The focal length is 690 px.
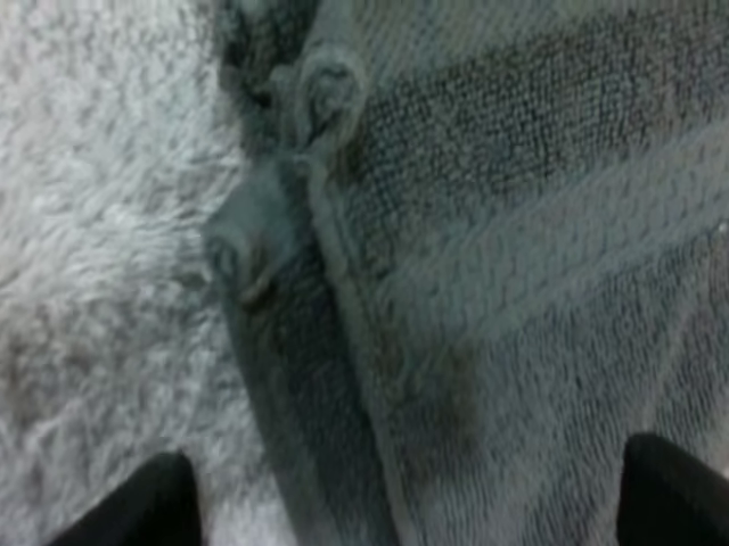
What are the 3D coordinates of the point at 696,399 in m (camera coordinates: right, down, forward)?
(0.093, 0.034, 0.206)

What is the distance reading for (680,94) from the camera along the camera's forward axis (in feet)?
0.565

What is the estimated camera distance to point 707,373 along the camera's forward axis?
8.20 inches

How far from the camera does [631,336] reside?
0.176m

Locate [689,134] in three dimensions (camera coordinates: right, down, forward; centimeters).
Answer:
(7.9, -3.8, 17.8)

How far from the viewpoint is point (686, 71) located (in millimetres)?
172

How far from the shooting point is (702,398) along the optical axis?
20.9cm

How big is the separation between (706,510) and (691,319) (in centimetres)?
12.6

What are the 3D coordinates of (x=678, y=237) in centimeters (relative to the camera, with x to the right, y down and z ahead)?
(7.8, -1.3, 18.2)

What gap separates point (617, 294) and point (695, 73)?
60 mm

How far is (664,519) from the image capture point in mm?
85

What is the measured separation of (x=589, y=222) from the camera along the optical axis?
0.512 feet

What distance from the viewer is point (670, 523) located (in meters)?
0.084

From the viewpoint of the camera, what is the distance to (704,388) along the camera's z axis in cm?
20.8

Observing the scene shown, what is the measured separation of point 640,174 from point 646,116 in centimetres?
1.3
